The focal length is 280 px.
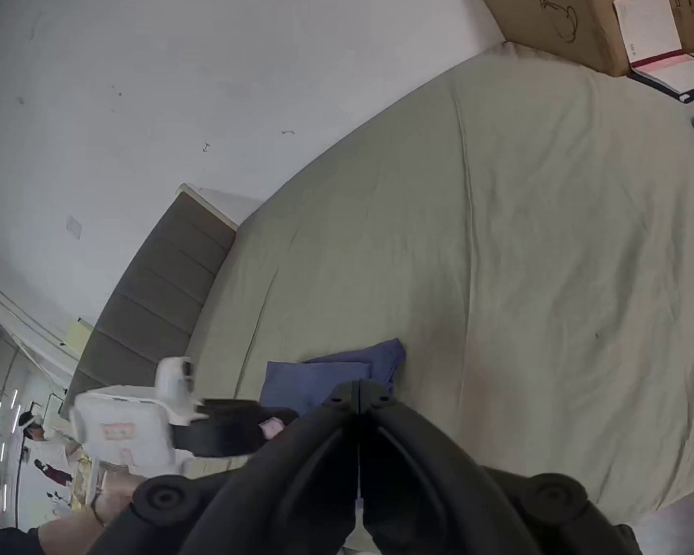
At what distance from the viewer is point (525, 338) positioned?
235 millimetres

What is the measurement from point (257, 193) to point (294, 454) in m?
1.346

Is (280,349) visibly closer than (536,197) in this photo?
No

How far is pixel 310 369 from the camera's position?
0.387m

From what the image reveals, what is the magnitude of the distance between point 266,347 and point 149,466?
373 millimetres

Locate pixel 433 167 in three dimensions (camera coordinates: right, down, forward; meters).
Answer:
(0.166, -0.212, 0.493)

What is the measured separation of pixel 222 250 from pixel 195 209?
251 mm

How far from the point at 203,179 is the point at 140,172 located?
401mm

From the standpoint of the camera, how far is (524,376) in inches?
8.53

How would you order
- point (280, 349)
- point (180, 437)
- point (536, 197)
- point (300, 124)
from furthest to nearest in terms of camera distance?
point (300, 124)
point (280, 349)
point (536, 197)
point (180, 437)

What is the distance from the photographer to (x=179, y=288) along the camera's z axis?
39.46 inches

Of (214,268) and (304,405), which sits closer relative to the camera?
(304,405)

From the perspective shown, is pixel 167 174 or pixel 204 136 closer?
pixel 204 136

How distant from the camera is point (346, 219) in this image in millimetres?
604

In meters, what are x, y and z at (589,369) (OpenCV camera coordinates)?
(0.214, 0.084, 0.175)

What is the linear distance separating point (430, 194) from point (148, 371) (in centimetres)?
100.8

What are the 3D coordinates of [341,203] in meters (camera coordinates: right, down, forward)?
(-0.014, -0.182, 0.667)

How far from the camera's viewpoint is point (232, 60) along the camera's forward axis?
78.5 cm

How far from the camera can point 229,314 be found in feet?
2.570

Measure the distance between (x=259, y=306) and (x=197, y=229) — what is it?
2.547 ft

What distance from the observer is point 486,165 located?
396 millimetres

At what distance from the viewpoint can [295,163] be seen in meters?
1.140

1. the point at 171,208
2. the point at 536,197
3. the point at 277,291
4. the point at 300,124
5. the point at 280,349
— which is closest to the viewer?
the point at 536,197
